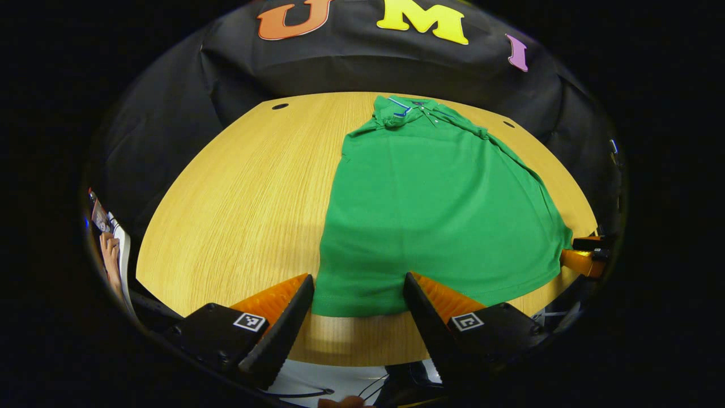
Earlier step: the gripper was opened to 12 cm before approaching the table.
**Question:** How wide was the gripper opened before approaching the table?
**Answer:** It was opened to 12 cm.

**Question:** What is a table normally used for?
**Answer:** It is used as a flat surface for placing things on or working at.

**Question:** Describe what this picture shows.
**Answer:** A fisheye view shows a green garment spread on a light wooden table, with black and orange gripper fingers in front and colorful letters on a dark backdrop behind.

**Question:** How far away does the point at <456, 227> sit from the point where this was shot (inches)?
**Answer:** 7 in.

**Question:** Is it the point at <455, 299> or the wooden table at pixel <238, 198> that's closer to the camera?
**Answer:** The point at <455, 299>.

